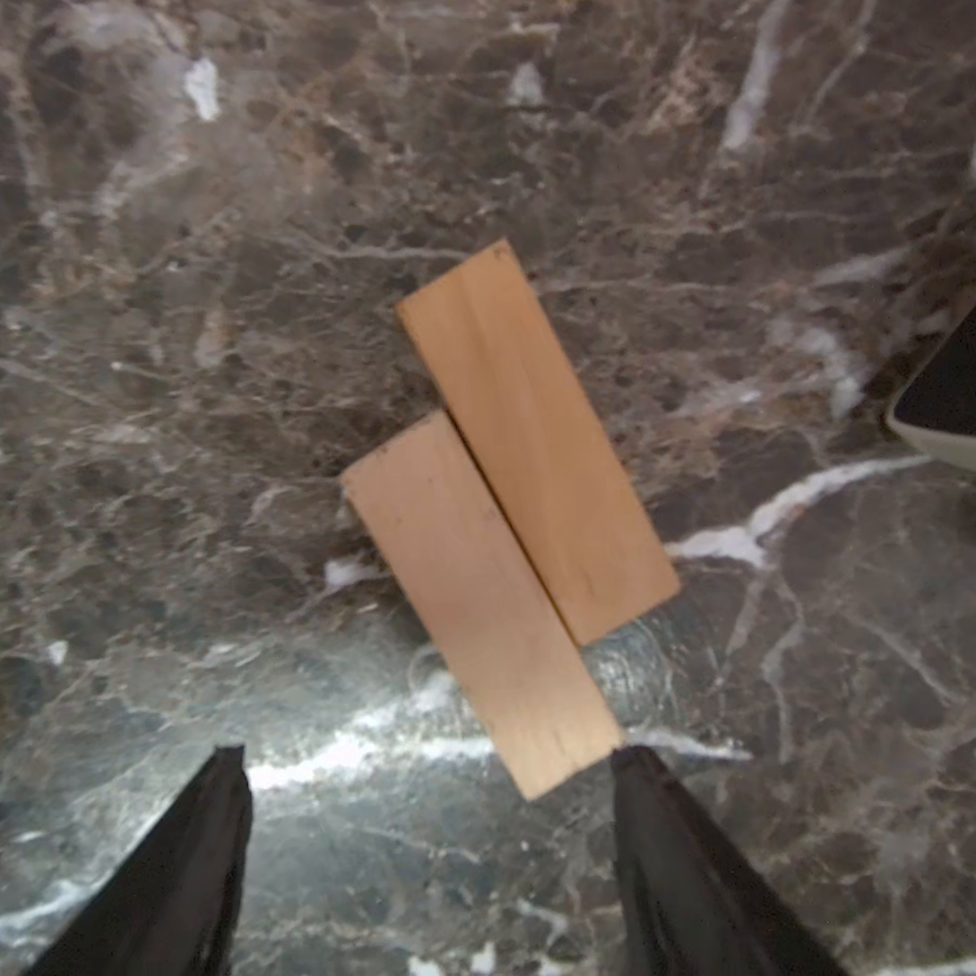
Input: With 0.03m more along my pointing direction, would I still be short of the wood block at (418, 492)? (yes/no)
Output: Yes.
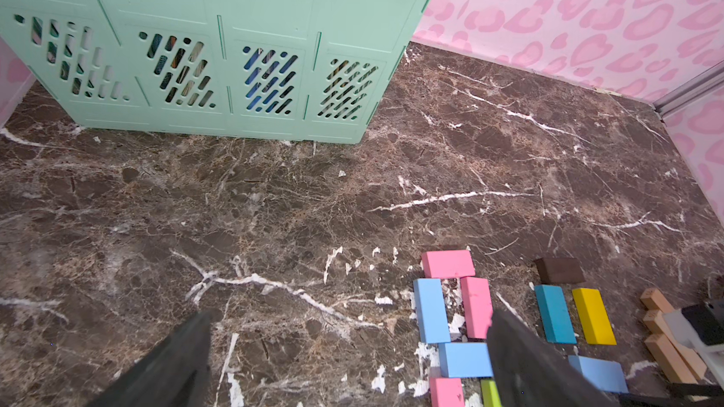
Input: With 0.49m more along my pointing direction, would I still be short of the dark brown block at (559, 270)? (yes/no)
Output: No.
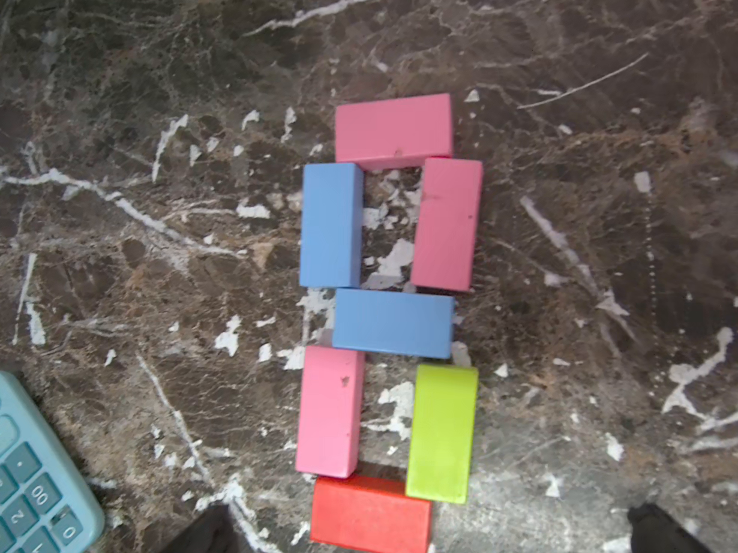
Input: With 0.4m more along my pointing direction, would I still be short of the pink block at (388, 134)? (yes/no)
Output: No.
